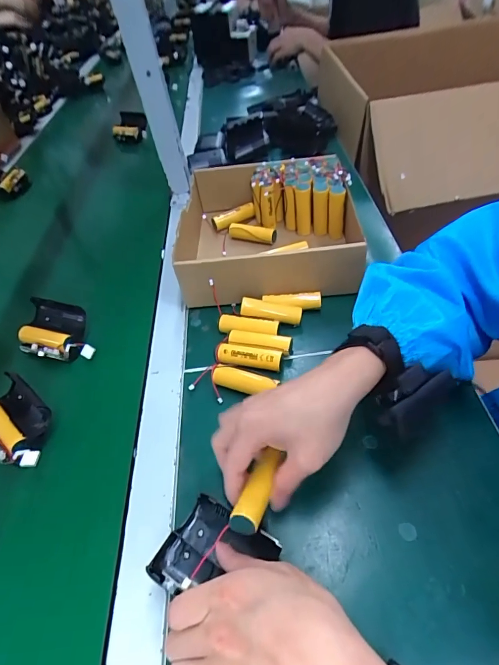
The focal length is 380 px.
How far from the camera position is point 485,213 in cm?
34.8

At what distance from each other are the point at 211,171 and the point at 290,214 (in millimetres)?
150

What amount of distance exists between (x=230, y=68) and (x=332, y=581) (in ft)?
4.193

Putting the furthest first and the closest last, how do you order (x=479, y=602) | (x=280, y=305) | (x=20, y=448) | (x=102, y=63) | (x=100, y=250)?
(x=102, y=63) → (x=100, y=250) → (x=280, y=305) → (x=20, y=448) → (x=479, y=602)

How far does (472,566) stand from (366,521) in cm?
8.1

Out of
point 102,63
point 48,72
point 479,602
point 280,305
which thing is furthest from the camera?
point 102,63

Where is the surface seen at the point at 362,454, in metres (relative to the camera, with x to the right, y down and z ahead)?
(0.104, 0.112, 0.338)

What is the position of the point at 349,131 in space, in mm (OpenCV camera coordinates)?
(278, -557, 1049)

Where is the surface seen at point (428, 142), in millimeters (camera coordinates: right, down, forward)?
(288, -303, 599)

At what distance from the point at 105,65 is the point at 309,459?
78.74 inches

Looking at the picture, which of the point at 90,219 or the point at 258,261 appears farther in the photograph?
the point at 90,219

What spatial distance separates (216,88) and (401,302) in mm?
1108

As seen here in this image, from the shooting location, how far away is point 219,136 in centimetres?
78.1

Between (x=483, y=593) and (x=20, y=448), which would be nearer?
(x=483, y=593)

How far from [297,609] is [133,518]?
16.9 cm

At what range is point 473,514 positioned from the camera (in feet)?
0.963

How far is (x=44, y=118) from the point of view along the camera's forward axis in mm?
1174

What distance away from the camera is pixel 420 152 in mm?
607

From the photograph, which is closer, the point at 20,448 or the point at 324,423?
the point at 324,423

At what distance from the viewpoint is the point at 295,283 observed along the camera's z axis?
0.456 metres

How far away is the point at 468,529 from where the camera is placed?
288 millimetres

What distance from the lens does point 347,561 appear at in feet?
0.929

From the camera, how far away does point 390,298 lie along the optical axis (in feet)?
1.034
